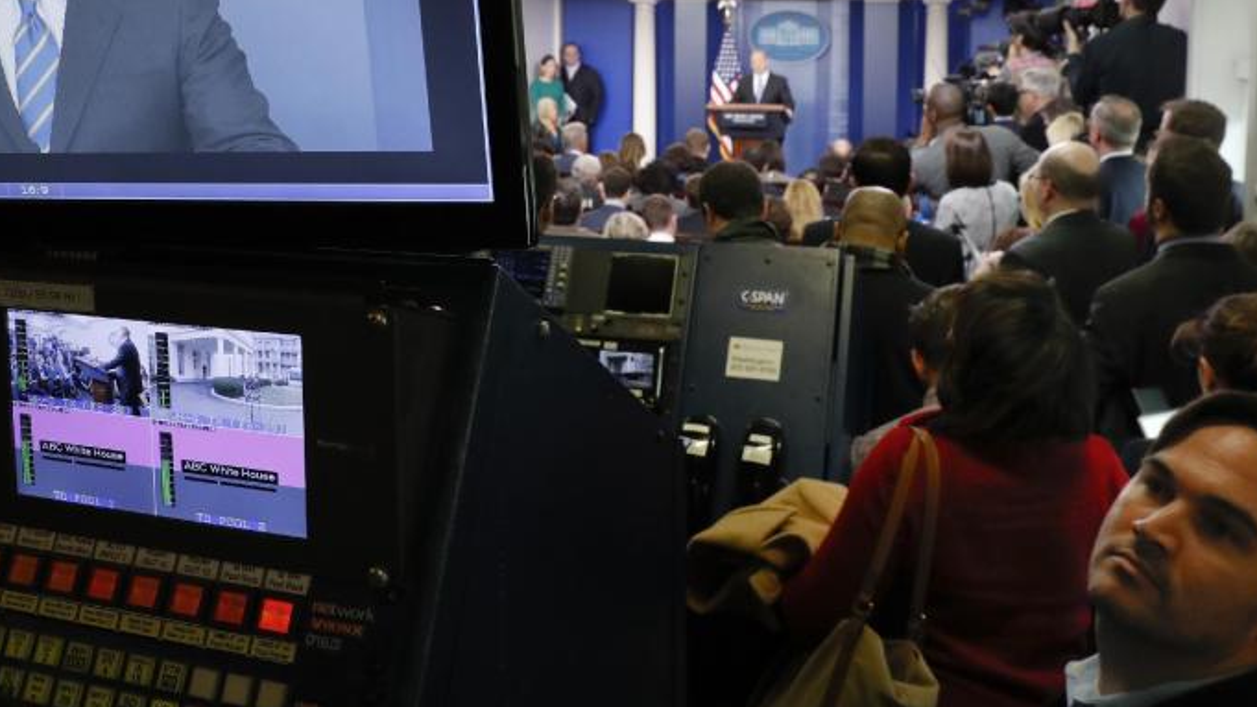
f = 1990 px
The distance between the lens and the man with dark hair @ (1167, 285) is 477cm.
The spot at pixel (209, 458) sits 206cm from the camera.
From the viewpoint of this photo, the spot at pixel (478, 560) is 196cm away.
The z-distance from the camera to the spot at pixel (523, 506) is 201cm.
